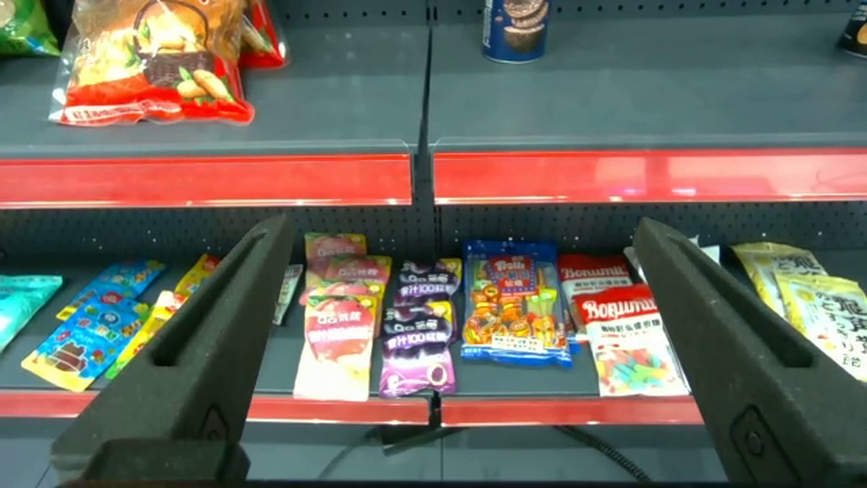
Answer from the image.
<question>Determine the bigger item in real life: the purple packet at (417, 339) or the blue packet at (515, 301).
Options: the purple packet | the blue packet</question>
<answer>the blue packet</answer>
<question>one word, left or right: which side of the blue packet at (515, 301) is the pink packet at (339, 332) on in the picture?
Options: right | left</question>
<answer>left</answer>
<question>Horizontal direction for moving the red-and-white packet at (617, 339) to the purple packet at (417, 339)? (left/right)
Options: left | right</question>
<answer>left</answer>
